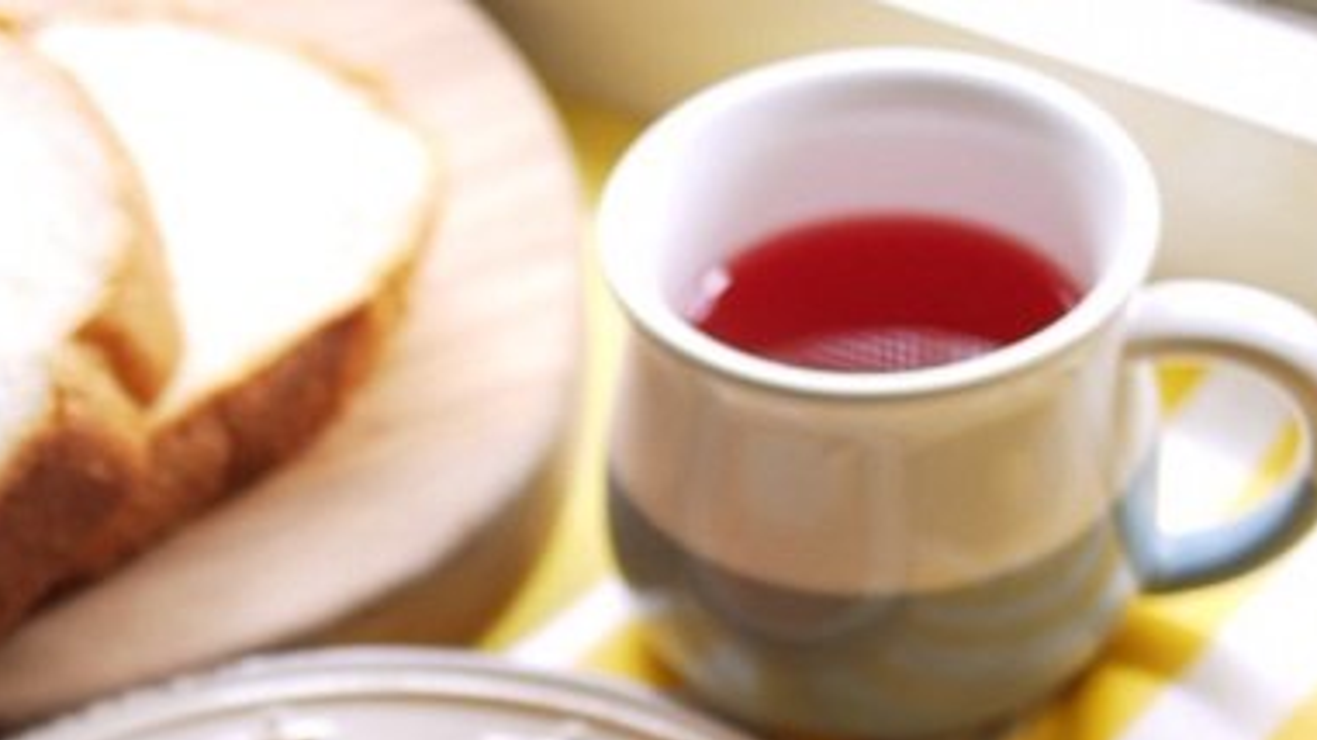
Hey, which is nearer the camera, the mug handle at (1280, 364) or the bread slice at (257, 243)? The mug handle
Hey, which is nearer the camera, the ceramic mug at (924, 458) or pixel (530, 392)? The ceramic mug at (924, 458)
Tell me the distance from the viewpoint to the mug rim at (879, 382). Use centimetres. 58 cm
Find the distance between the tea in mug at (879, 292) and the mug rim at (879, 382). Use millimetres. 48 mm
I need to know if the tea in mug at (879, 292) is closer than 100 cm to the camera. Yes
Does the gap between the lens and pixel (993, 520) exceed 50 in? No
